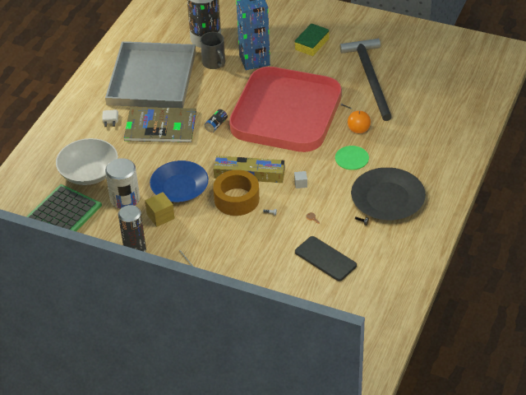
Which is closer to where the photo was taken from, the cube at (x=159, y=209) or the sponge at (x=311, y=39)?
A. the cube B. the sponge
A
The plate at (x=179, y=180) is how far from the cube at (x=159, y=209)?
A. 0.10 m B. 0.25 m C. 0.16 m
C
If I'm looking through this camera, how far away is the tray at (x=286, y=109)?
A. 6.22 m B. 3.32 m
B
